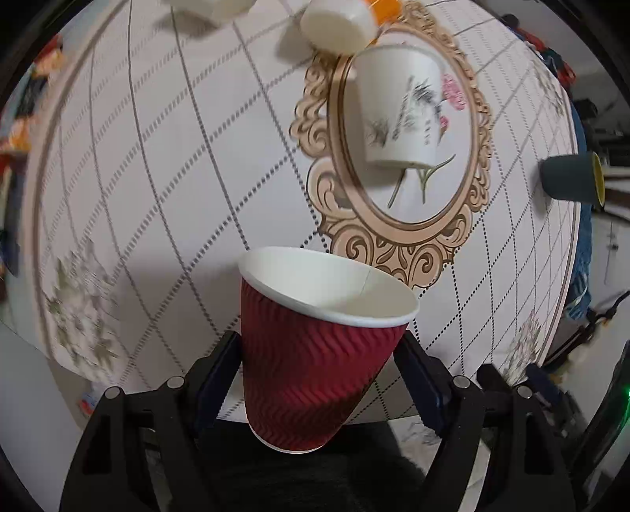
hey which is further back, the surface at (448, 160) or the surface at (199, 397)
surface at (448, 160)
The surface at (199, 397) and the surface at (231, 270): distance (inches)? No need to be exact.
5
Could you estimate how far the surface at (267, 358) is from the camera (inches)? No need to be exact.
3
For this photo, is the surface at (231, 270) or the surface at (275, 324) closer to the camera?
surface at (275, 324)
